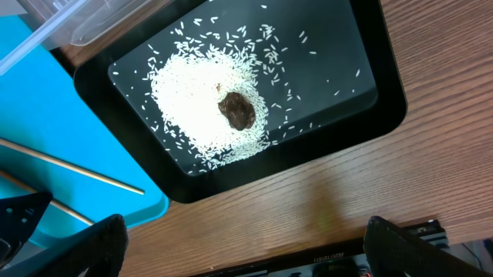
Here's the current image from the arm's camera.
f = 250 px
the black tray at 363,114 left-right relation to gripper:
right
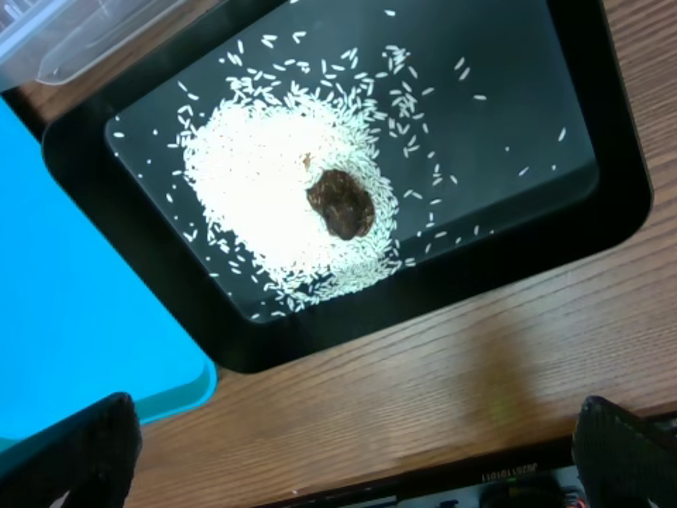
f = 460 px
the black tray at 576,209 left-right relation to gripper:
right
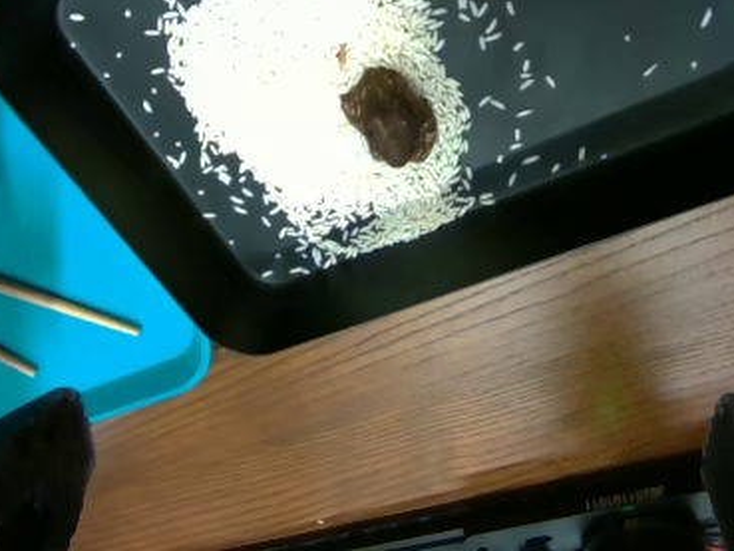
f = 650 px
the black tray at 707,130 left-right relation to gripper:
right
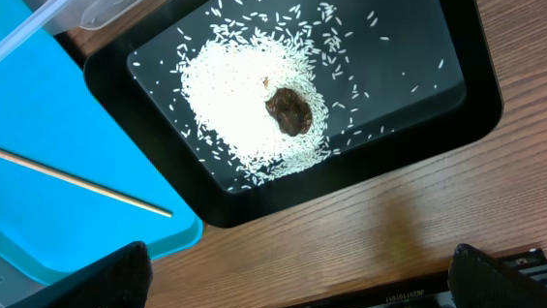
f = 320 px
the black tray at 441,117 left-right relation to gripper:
right
